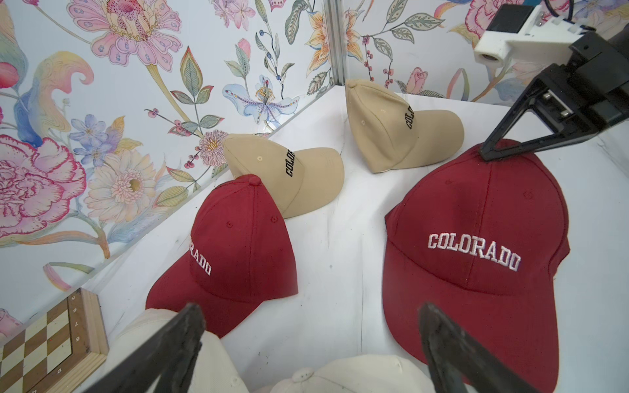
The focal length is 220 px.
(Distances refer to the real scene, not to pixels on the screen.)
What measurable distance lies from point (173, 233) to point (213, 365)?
0.979ft

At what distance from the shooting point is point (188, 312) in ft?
0.287

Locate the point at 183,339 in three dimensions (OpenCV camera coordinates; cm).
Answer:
(-4.8, 5.2, 8.2)

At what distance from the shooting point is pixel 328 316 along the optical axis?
26.7 centimetres

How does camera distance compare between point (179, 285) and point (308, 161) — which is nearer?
point (179, 285)

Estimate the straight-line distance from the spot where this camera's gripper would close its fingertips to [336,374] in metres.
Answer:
0.082

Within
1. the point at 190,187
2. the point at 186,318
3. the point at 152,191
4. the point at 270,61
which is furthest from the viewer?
the point at 270,61

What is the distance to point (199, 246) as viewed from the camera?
10.67 inches

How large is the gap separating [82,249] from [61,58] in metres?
0.295

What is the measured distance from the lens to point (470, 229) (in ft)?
0.703

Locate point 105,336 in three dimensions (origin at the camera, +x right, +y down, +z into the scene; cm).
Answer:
(-28.6, 18.9, 30.5)

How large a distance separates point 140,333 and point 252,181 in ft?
0.601

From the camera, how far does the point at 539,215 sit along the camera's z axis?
20.4cm

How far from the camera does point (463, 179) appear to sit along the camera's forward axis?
0.234 m

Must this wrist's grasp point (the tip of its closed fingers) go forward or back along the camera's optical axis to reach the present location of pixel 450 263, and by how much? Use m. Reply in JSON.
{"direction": "forward", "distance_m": 0.124}

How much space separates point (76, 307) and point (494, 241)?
0.528m

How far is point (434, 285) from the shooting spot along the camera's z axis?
0.228m

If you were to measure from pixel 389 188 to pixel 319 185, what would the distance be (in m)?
0.121

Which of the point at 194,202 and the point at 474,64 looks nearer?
the point at 194,202

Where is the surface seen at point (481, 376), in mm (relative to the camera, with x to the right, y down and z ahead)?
(47, 48, 61)

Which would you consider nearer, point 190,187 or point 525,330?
point 525,330

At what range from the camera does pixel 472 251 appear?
0.689 feet

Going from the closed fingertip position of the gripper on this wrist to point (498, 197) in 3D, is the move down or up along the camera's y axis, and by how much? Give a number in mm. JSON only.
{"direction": "up", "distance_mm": 45}

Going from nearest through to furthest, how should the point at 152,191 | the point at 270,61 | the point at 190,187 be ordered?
the point at 152,191 → the point at 190,187 → the point at 270,61

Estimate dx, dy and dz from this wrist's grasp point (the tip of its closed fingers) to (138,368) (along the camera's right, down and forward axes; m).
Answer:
(-0.050, -0.003, -0.032)

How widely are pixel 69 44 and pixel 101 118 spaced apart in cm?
10.0

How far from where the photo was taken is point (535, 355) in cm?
18.7
